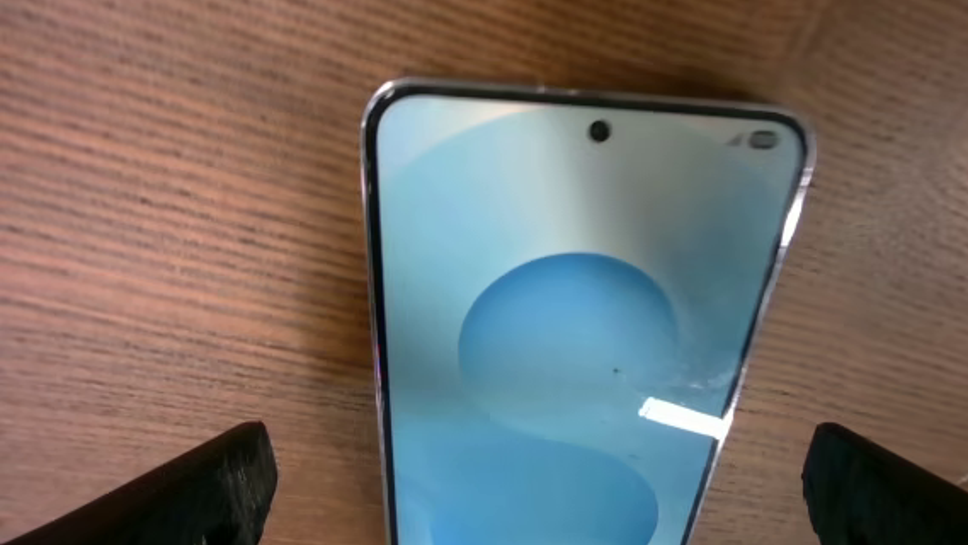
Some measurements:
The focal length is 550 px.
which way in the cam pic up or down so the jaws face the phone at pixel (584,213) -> Up.
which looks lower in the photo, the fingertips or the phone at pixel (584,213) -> The fingertips.
